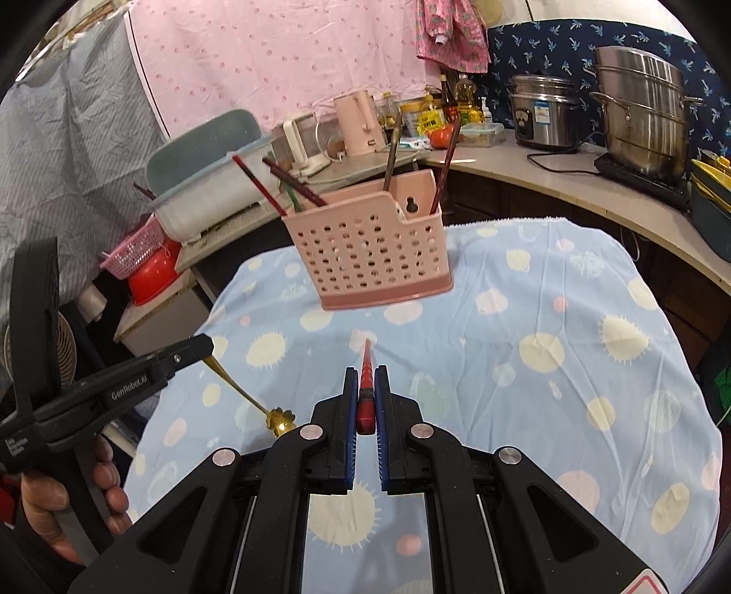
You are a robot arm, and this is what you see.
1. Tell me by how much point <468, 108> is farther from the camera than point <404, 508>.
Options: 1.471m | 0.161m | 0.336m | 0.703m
0.703m
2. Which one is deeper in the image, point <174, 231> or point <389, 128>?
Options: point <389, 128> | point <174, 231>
point <389, 128>
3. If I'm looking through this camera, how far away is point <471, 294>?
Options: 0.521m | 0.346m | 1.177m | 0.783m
0.346m
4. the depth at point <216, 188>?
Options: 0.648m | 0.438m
0.648m
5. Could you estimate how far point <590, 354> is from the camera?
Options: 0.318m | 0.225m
0.225m
